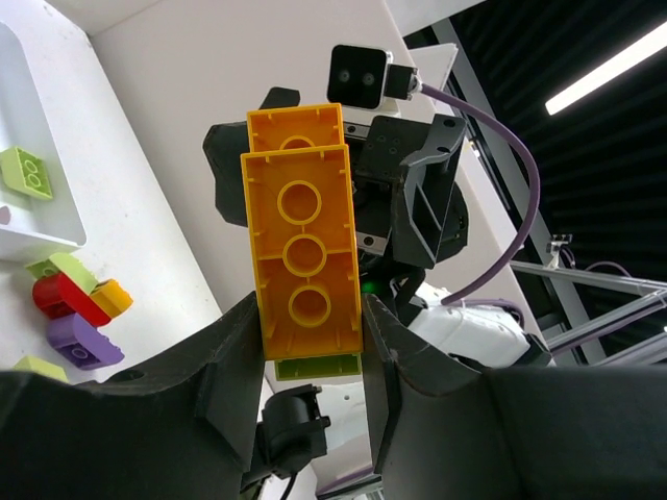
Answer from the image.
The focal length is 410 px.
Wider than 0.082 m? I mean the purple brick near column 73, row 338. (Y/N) N.
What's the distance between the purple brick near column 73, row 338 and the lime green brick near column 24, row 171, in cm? Approx. 17.3 cm.
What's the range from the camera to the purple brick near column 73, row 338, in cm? Approx. 34.4 cm.
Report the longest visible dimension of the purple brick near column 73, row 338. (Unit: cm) Approx. 6.1 cm.
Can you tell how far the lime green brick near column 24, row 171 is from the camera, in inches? Approx. 15.2 in.
